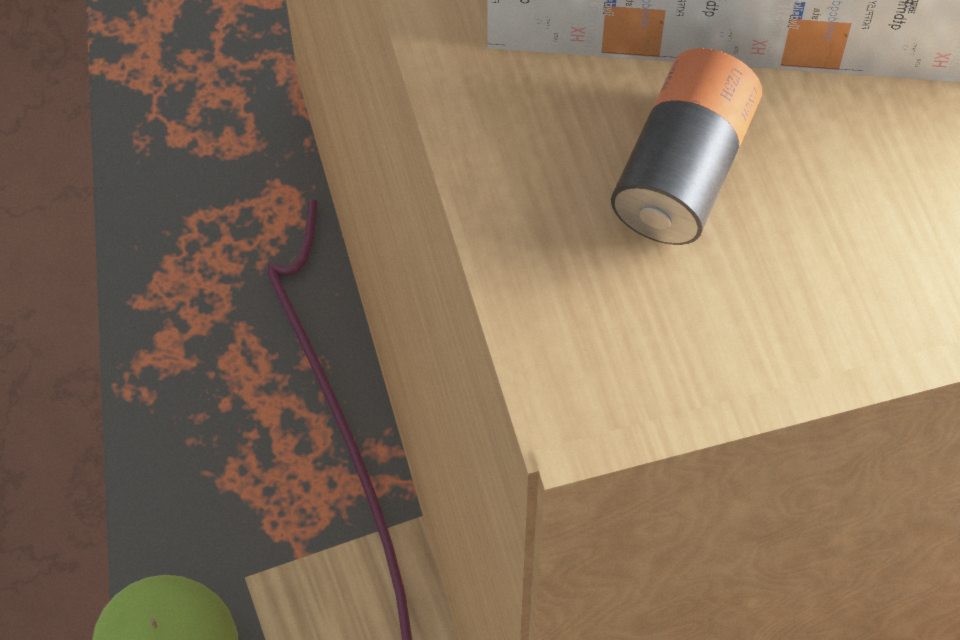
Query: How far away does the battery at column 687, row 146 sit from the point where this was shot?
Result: About 25.6 in
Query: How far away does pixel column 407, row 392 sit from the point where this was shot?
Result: About 40.4 in
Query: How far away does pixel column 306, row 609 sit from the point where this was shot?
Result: About 43.6 in
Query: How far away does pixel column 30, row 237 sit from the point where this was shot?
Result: About 85.8 in
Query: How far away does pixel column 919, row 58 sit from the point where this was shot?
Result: About 27.1 in
